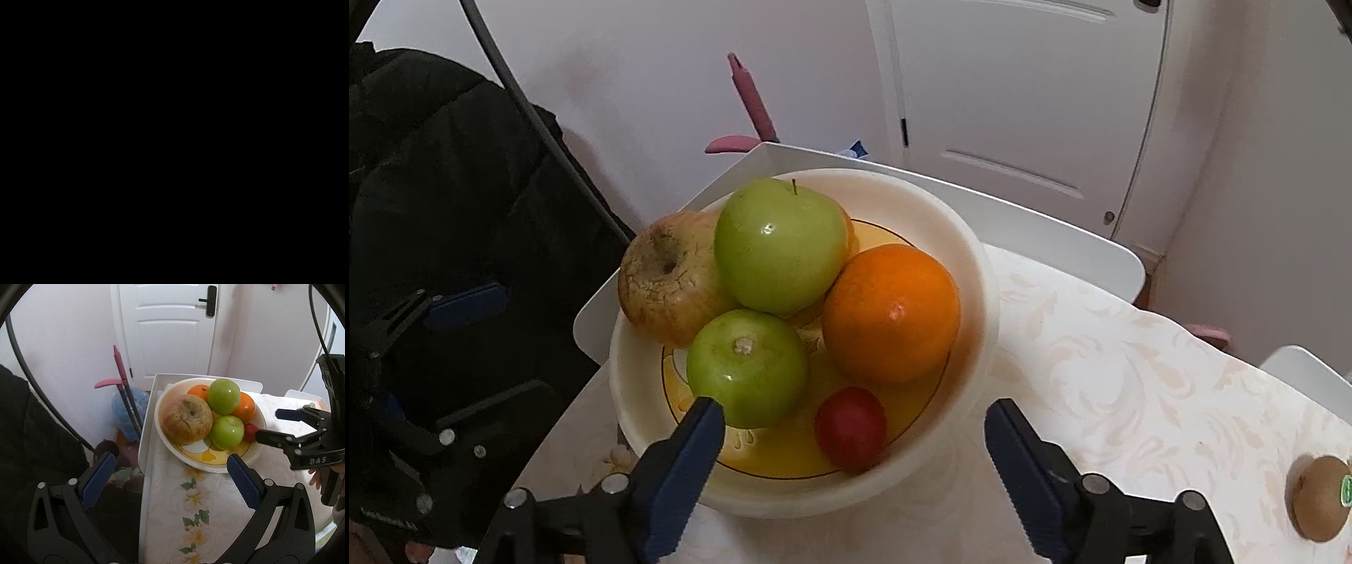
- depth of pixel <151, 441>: 0.207 m
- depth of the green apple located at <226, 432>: 0.167 m
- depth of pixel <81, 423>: 0.610 m
